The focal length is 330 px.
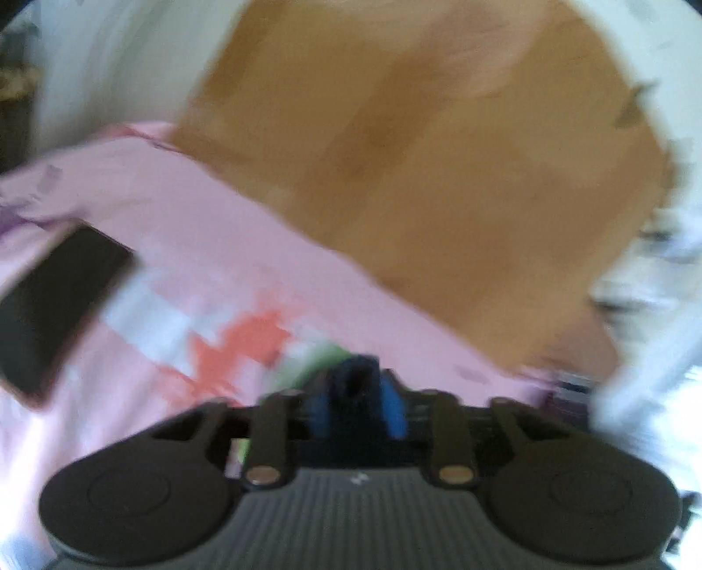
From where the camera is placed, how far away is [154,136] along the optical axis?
37.6 centimetres

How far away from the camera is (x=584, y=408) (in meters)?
0.532

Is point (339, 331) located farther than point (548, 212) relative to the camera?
No

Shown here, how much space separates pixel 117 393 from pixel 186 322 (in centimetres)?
9.0

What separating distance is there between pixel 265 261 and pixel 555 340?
579 mm

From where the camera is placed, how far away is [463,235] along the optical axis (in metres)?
0.495

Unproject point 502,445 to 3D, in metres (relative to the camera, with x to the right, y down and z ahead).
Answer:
(0.035, 0.036, 0.073)

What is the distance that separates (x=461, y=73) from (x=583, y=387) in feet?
2.043

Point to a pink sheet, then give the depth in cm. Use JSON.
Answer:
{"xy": [220, 246], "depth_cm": 33.3}

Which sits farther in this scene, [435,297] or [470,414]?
[435,297]

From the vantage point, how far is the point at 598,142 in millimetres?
384

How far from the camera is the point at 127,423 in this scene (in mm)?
155

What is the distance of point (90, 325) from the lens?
17.3 cm

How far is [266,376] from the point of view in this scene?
0.259 meters

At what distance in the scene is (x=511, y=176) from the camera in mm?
435

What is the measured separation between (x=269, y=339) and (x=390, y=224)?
28.2cm

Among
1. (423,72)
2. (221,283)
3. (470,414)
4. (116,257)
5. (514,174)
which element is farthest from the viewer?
(514,174)

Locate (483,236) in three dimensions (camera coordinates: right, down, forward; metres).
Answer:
(0.193, -0.106, 0.494)

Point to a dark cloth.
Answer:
(356, 373)
